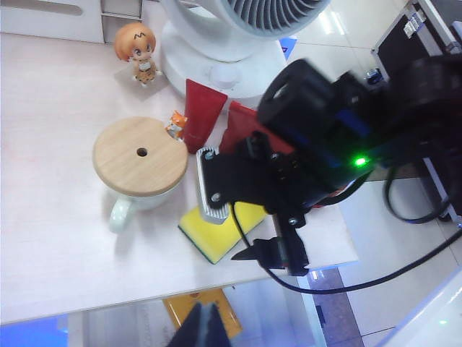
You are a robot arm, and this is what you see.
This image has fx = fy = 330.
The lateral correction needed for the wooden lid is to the left.
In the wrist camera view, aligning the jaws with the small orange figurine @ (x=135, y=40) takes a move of 0.13 m to the left and 0.02 m up.
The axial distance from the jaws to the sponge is 0.25 m.
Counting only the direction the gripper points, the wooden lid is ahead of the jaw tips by 0.26 m.
